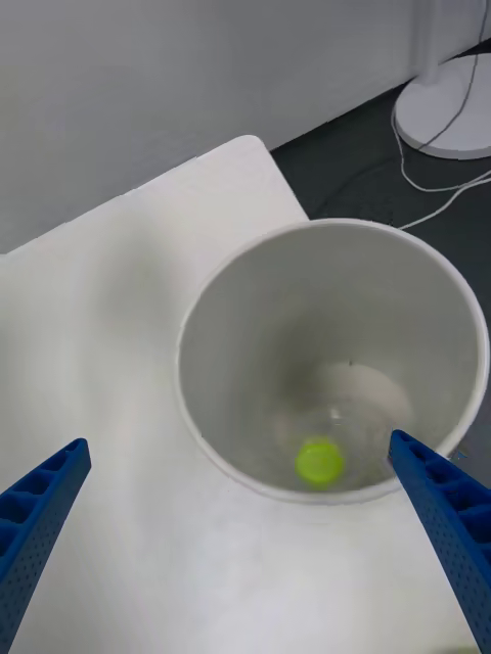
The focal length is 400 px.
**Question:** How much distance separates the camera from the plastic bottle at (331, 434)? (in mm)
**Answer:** Measured from the camera, the plastic bottle at (331, 434) is 462 millimeters away.

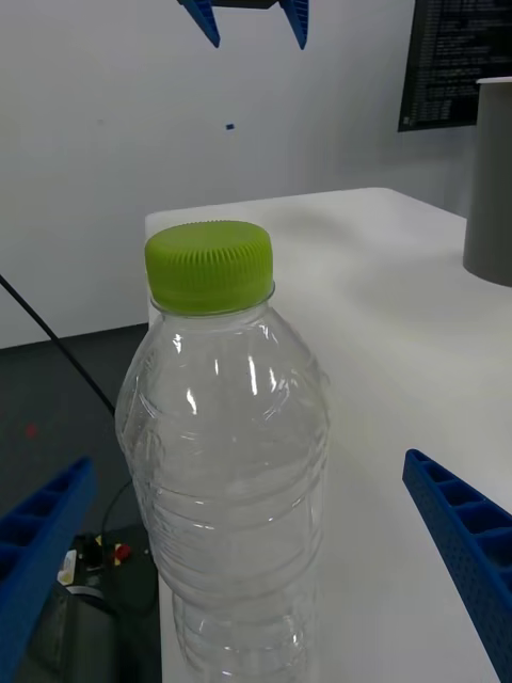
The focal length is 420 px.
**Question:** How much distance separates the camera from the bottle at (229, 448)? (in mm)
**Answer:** Measured from the camera, the bottle at (229, 448) is 100 millimeters away.

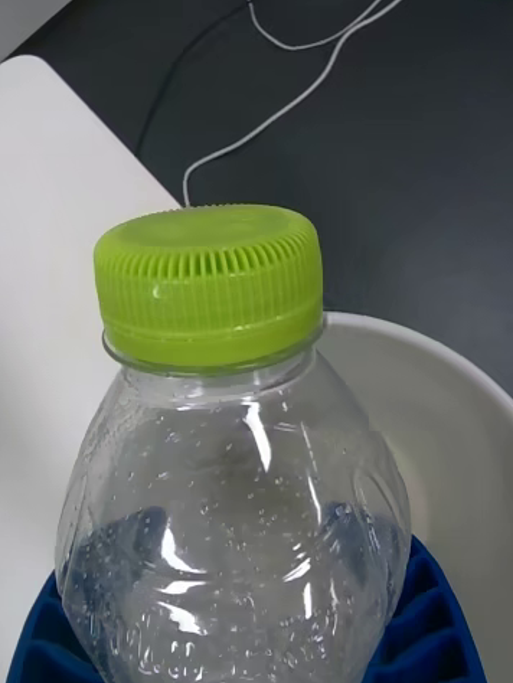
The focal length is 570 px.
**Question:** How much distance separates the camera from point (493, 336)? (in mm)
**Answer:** Measured from the camera, point (493, 336) is 1197 millimeters away.

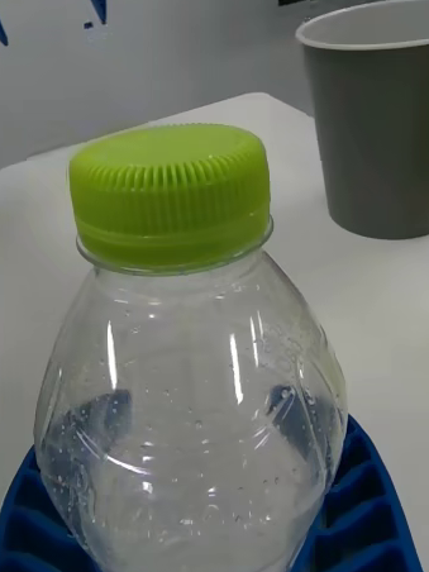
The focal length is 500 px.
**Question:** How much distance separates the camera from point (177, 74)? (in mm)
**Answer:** Measured from the camera, point (177, 74) is 1846 millimeters away.

